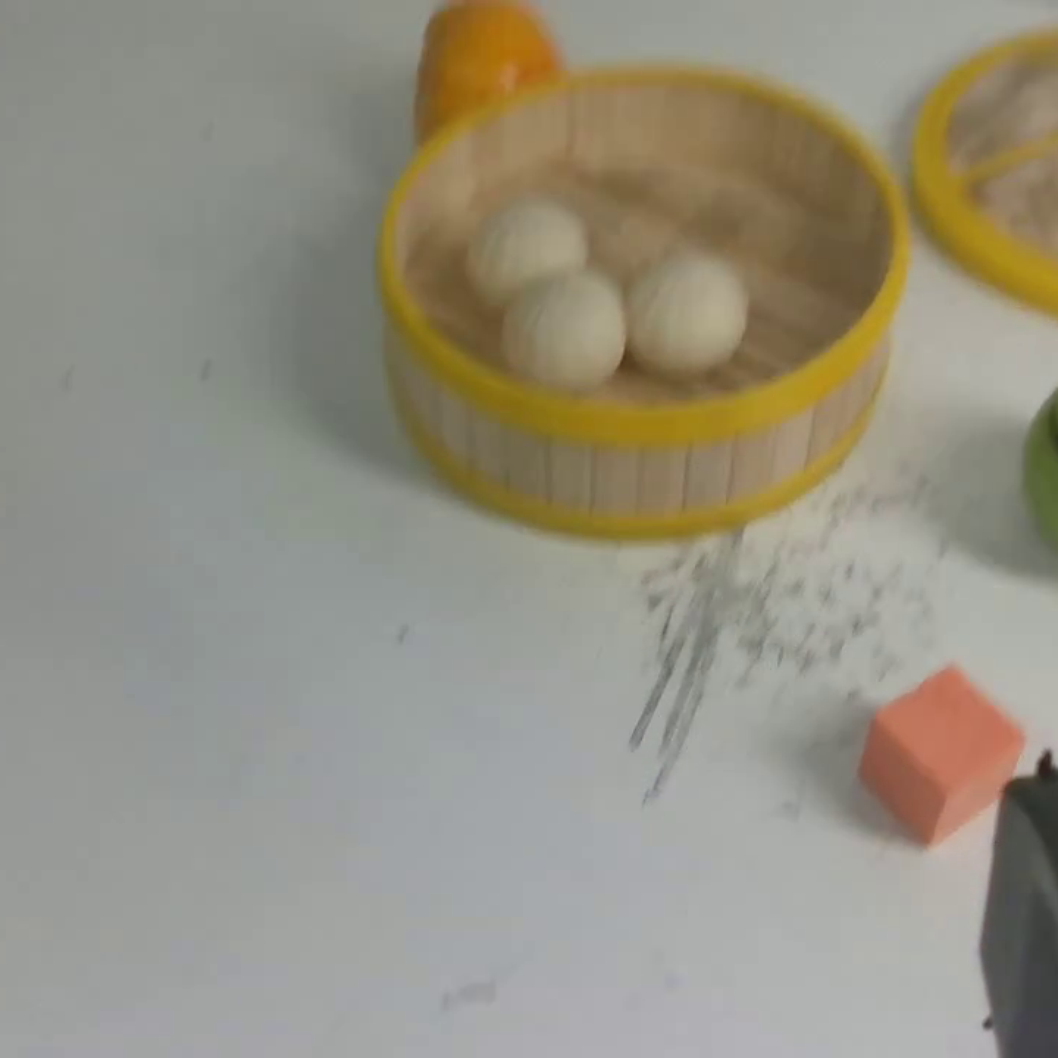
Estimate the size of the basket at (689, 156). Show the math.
Real size ≈ 20.4 cm
Opposite edges: (384, 302), (897, 302)
Apparent size = 897 − 384 = 513 px
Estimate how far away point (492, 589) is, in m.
0.529
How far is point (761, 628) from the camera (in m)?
0.511
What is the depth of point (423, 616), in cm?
52.2
